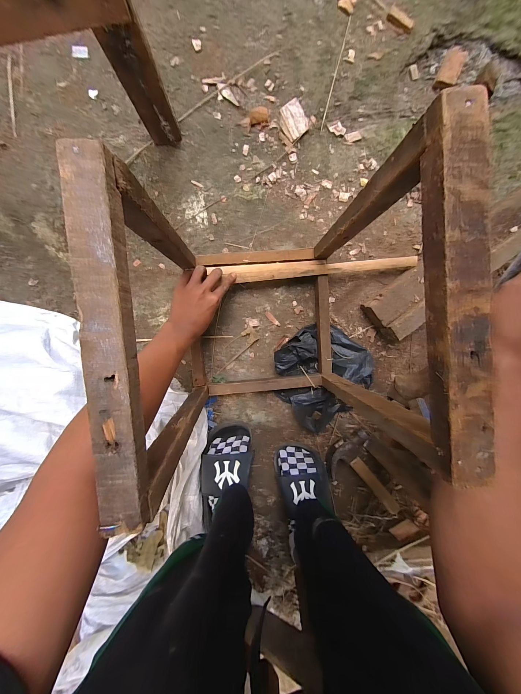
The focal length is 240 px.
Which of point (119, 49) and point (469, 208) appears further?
point (119, 49)

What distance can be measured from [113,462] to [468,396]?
24.5 centimetres

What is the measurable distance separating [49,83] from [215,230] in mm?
441

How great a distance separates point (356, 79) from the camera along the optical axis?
0.485 meters

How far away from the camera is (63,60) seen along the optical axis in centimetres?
47.2

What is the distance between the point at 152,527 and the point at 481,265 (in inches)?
28.80

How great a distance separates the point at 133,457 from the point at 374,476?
587 millimetres

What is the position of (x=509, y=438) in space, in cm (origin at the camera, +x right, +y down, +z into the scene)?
(24.7, 9.1, 23.3)

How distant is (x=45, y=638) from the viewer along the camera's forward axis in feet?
0.487

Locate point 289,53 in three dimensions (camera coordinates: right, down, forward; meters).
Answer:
(0.059, -0.592, 0.474)

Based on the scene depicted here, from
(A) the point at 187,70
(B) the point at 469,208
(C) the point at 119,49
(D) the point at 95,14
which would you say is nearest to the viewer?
(B) the point at 469,208

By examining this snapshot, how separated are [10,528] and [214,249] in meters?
0.485

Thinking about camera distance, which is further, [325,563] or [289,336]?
[289,336]

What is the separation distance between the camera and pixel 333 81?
1.586 feet

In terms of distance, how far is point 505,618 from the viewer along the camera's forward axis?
0.194 meters

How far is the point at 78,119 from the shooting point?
1.605 ft

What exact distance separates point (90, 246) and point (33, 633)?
24.2 centimetres

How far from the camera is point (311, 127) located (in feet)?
1.612

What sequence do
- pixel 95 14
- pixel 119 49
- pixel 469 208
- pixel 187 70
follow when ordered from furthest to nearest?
1. pixel 187 70
2. pixel 119 49
3. pixel 95 14
4. pixel 469 208

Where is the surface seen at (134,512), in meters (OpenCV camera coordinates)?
(-0.086, 0.113, 0.162)

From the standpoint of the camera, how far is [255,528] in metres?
0.586

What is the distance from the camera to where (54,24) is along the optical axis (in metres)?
0.274

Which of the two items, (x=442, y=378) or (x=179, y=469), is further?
(x=179, y=469)
